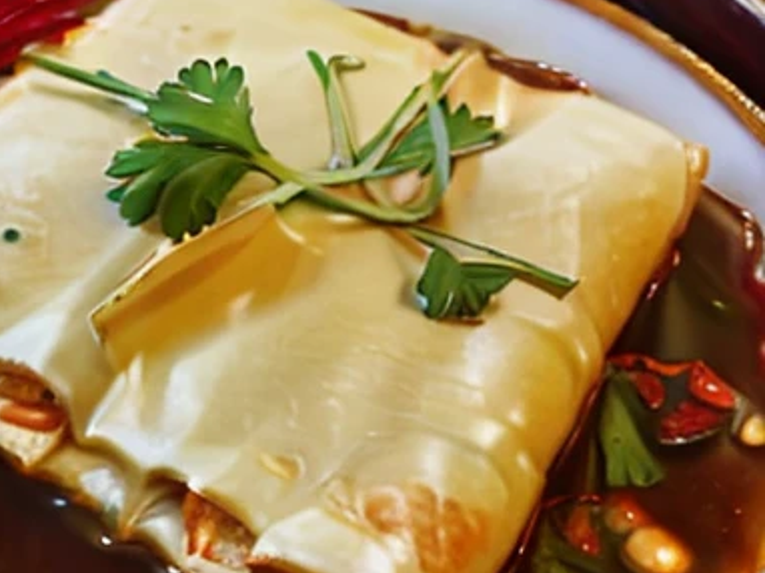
Looking through the camera, the rolled crepe near (263, 313) is about 407 mm away.
The point at (305, 403) lies at roughly 396 mm from the camera.
The green herb garnish near (235, 153) and the rolled crepe near (263, 313) sit about 33 mm from each other.
The distance from the camera to the green herb garnish near (235, 153) is 417 mm.
The distance between the lens and the point at (379, 461) is 389 mm.
The estimated depth of the point at (81, 491) from the camera is 401 mm.
